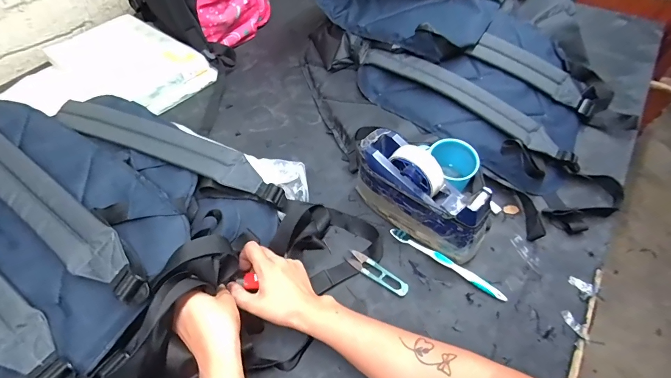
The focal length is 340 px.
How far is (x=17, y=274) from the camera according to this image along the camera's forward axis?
38.9cm

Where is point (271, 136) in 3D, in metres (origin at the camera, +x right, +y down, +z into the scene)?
(-0.126, -0.103, 0.664)

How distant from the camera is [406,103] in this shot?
0.62 metres

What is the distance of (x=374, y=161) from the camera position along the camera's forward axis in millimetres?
484

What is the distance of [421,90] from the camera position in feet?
2.05

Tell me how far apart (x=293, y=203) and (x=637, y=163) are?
1.82 meters

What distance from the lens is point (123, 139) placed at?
0.50m

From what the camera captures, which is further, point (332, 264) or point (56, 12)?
point (56, 12)

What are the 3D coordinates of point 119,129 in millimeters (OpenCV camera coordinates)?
(-323, -89, 510)

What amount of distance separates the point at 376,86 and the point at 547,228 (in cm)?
38.8

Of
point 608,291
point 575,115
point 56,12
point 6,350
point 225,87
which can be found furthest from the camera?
point 608,291

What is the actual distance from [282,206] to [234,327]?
0.19m

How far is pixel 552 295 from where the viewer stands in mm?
462

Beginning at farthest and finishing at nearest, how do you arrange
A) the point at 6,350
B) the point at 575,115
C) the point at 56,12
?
the point at 56,12, the point at 575,115, the point at 6,350

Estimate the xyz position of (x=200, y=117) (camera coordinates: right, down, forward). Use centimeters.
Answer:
(-27.7, -14.7, 69.7)

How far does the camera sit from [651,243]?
53.04 inches

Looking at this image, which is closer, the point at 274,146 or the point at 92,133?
the point at 92,133

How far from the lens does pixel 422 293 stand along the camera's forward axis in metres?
0.47

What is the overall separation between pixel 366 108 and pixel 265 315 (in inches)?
16.43

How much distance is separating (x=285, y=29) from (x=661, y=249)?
1649 mm

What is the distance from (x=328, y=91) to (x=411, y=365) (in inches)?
21.50

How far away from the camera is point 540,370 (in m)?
0.41

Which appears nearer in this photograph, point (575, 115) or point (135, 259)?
point (135, 259)
